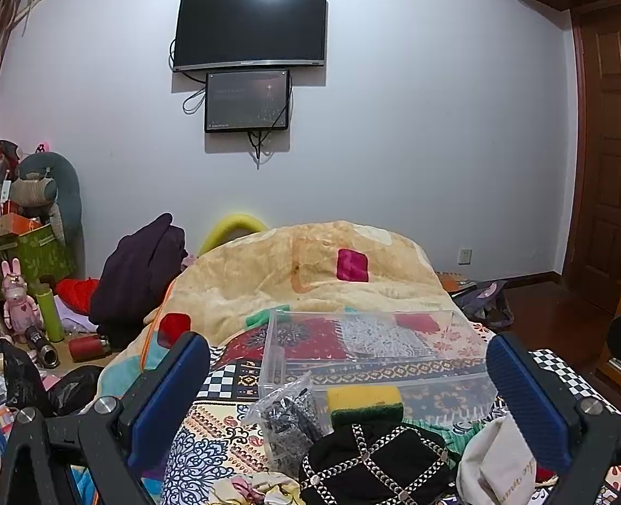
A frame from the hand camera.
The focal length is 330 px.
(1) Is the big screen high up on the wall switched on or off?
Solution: Switched off
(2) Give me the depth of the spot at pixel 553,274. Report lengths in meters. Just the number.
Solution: 1.92
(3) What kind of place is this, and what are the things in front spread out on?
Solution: It looks like a cluttered bedroom, with the things spread out on a bed with patterned covers.
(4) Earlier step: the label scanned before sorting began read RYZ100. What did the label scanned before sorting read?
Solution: RYZ100
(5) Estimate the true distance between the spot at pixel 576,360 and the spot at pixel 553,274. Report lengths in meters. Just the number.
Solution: 1.03
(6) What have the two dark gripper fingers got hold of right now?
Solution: Nothing
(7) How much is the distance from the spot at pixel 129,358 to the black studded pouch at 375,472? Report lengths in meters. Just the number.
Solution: 0.58
